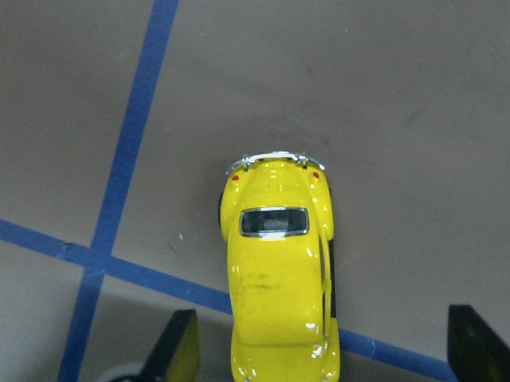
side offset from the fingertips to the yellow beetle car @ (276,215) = left: 1.7cm
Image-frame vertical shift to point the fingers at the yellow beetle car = up
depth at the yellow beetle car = 15.9cm
